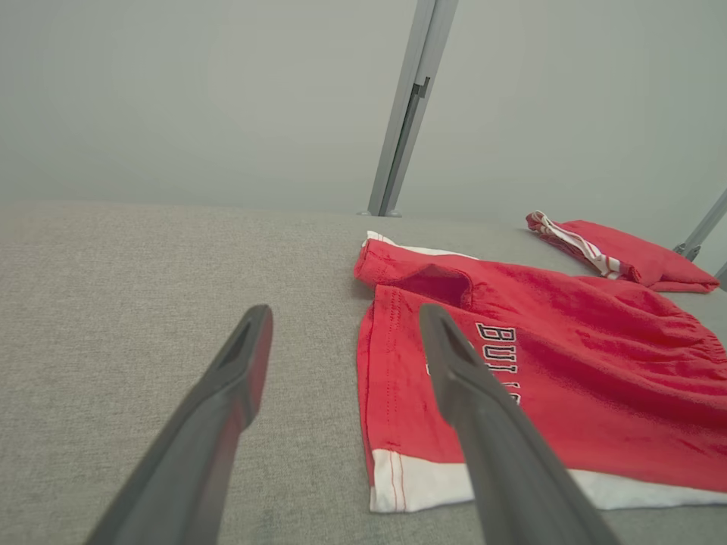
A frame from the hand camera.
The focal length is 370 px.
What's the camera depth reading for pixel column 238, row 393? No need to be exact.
7 cm.
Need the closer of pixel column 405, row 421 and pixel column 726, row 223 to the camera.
Pixel column 405, row 421.
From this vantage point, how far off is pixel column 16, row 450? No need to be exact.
16 cm.
